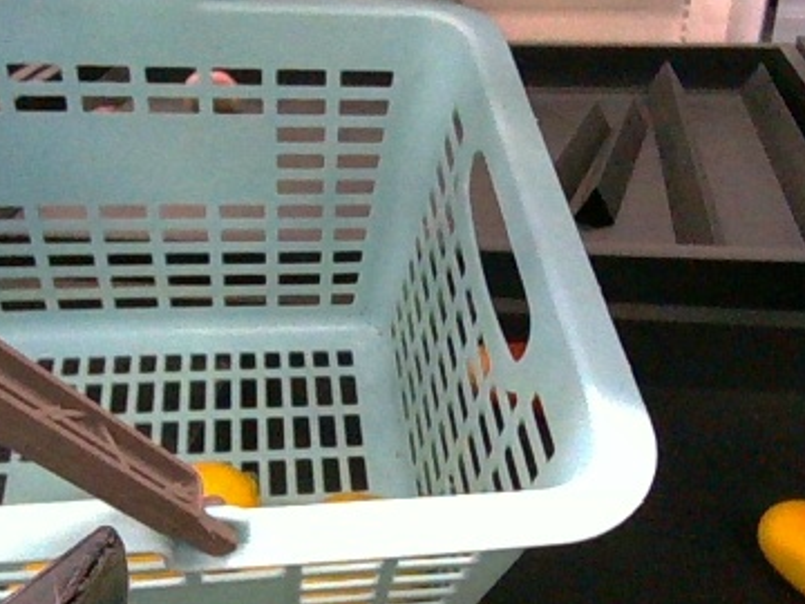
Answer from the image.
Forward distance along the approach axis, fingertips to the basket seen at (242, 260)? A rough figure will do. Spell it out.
Thirty-nine centimetres.
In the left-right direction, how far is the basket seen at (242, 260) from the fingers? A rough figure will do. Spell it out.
Eleven centimetres to the left.
